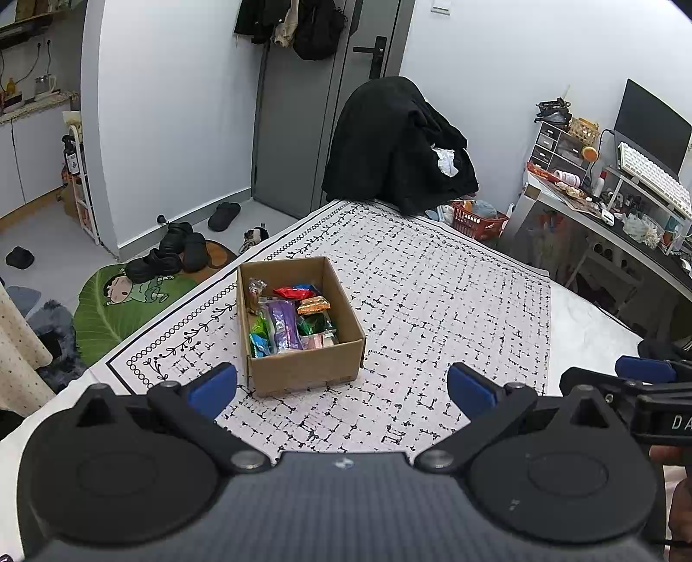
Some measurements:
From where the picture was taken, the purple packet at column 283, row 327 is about 46 cm away.
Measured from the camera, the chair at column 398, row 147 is 82 cm away.
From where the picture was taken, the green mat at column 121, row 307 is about 103 cm away.
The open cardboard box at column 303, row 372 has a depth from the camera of 41 cm.
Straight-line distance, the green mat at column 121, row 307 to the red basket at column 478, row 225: 129 cm.
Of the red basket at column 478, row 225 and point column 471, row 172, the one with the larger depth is point column 471, row 172.
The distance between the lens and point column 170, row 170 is 129 cm.
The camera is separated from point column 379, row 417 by 42 cm.
